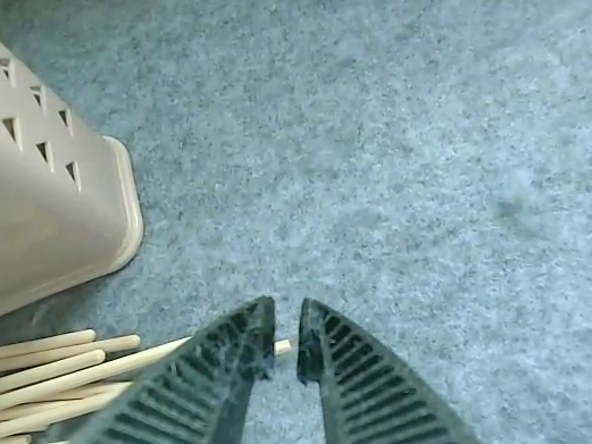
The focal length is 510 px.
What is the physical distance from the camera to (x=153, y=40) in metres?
0.281

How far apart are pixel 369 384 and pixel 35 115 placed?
0.160 m

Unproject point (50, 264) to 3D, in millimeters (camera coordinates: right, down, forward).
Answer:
(-101, 17, 215)

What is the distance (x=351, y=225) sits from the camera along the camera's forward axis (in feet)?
0.701

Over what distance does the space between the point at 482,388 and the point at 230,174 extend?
138 mm

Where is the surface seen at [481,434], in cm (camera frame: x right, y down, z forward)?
(6.2, 7.1, 17.2)

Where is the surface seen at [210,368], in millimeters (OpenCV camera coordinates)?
(-16, 28, 99)

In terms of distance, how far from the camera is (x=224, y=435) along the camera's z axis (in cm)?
8.8

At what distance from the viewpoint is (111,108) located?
27.0cm

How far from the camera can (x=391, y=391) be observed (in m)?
0.095

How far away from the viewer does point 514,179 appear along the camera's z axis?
20.4 cm

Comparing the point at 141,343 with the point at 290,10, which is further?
the point at 290,10

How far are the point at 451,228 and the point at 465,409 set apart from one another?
0.067 metres

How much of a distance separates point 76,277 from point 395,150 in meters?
0.151

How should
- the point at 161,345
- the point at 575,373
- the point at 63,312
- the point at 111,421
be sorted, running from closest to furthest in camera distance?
the point at 111,421, the point at 575,373, the point at 161,345, the point at 63,312

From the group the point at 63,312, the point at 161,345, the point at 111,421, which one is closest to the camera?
the point at 111,421

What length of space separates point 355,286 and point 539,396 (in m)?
0.074

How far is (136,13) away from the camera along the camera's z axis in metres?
0.291

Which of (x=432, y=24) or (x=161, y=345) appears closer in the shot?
(x=161, y=345)

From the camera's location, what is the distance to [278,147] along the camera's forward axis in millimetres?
237

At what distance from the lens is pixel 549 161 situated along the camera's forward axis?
0.667ft

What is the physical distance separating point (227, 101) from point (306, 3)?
0.067 m
